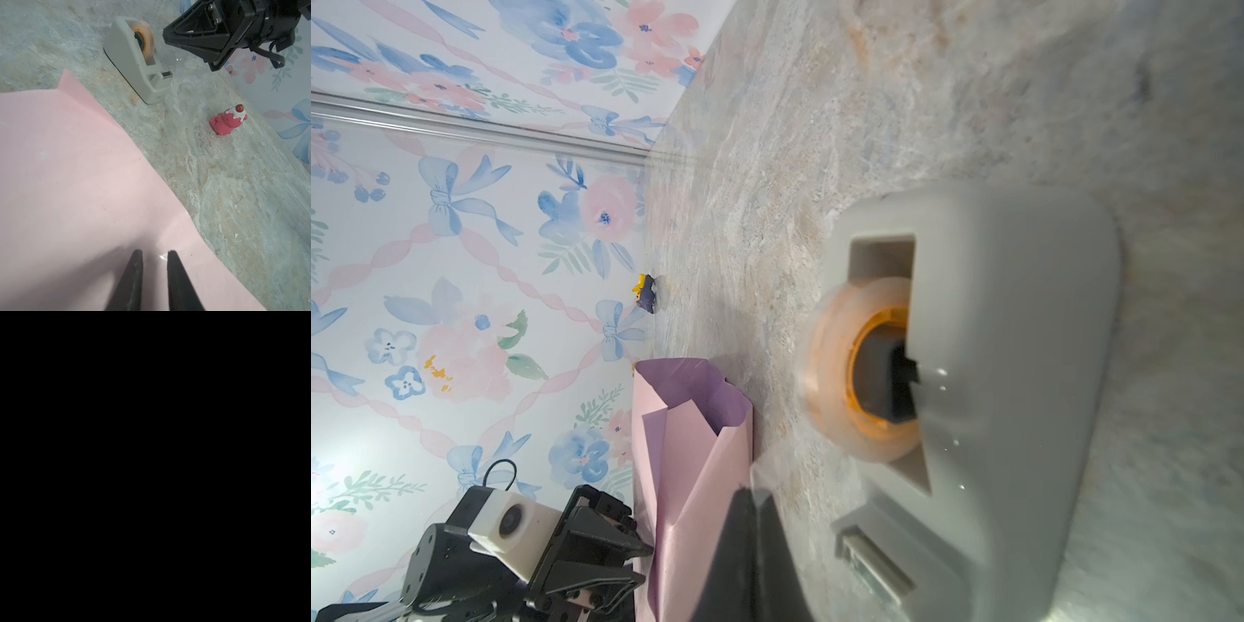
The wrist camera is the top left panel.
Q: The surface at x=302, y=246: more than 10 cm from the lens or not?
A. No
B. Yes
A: B
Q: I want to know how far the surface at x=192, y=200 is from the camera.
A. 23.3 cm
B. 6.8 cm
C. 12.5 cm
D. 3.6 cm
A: A
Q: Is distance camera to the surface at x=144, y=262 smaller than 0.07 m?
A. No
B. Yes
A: A
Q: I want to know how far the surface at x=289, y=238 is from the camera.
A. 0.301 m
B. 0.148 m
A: A
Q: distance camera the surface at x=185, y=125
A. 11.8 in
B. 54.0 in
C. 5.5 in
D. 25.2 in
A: A
